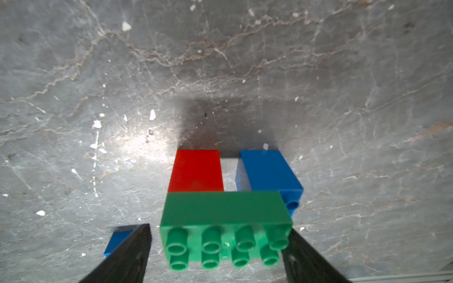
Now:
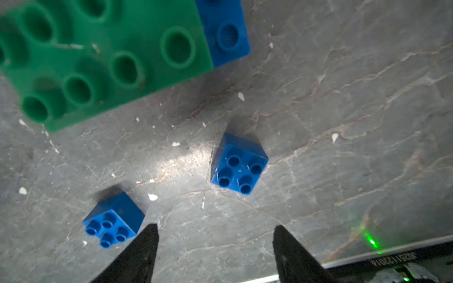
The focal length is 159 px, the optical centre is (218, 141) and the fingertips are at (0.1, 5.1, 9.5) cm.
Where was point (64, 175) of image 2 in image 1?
[93, 211]
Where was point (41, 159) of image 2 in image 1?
[77, 197]
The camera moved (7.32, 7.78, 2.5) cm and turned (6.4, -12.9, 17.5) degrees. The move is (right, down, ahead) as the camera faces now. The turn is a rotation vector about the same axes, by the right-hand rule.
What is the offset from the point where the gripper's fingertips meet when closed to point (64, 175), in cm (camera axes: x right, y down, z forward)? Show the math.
Match in image 1: (93, 211)
Lens distortion: small
Without the rotation = (93, 211) rotated by (-6.4, 12.9, -17.5) degrees = (163, 251)
Disparity in x = 163 − 64 = 99 px
Pixels from centre = 163 − 218 = -55 px
Depth = (focal length × move right − pixels from centre × move ahead) / disparity = (159 × 7.32 − (-55) × 2.5) / 99 = (1163.88 − (-137.5)) / 99 = 1301.38 / 99 = 13.1 cm
Right of the camera ≈ -12.7 cm
Down from the camera ≈ 2.6 cm
Offset = (right, down, depth) − fingertips = (-12.7, 2.6, 13.1) − (0.1, 5.1, 9.5) = (-12.8, -2.5, 3.6) cm
Is that point where the fingertips would close? no
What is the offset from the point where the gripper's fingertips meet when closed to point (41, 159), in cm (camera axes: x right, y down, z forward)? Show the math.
Match in image 1: (77, 197)
Lens distortion: small
Without the rotation = (77, 197) rotated by (-6.4, 12.9, -17.5) degrees = (147, 240)
Disparity in x = 147 − 41 = 106 px
Pixels from centre = 147 − 218 = -71 px
Depth = (focal length × move right − pixels from centre × move ahead) / disparity = (159 × 7.32 − (-71) × 2.5) / 106 = (1163.88 − (-177.5)) / 106 = 1341.38 / 106 = 12.7 cm
Right of the camera = (x − centre x) × depth / focal length = (41 − 218) × 12.7 / 159 = -14.1 cm
Down from the camera = (y − centre y) × depth / focal length = (159 − 141) × 12.7 / 159 = 1.4 cm
Offset = (right, down, depth) − fingertips = (-14.1, 1.4, 12.7) − (0.1, 5.1, 9.5) = (-14.2, -3.7, 3.2) cm
Is that point where the fingertips would close? no
